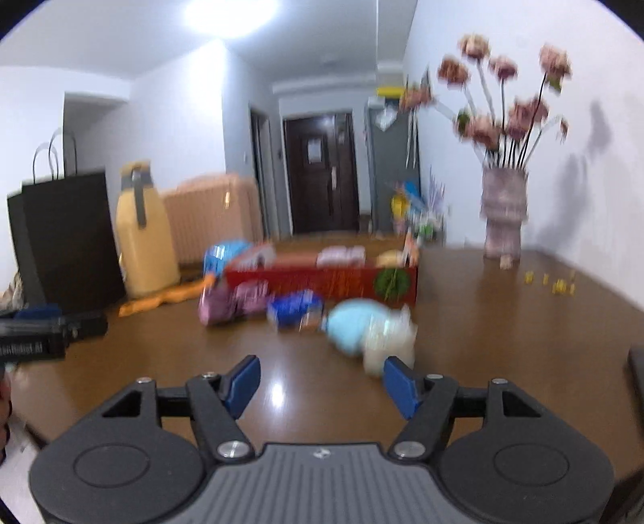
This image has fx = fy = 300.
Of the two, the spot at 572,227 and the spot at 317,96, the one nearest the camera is the spot at 572,227.
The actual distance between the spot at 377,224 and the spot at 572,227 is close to 2714 mm.
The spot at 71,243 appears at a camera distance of 467 mm.
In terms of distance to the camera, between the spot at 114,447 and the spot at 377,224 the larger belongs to the spot at 377,224.
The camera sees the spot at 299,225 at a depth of 5097 mm.
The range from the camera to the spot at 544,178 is 685 mm.
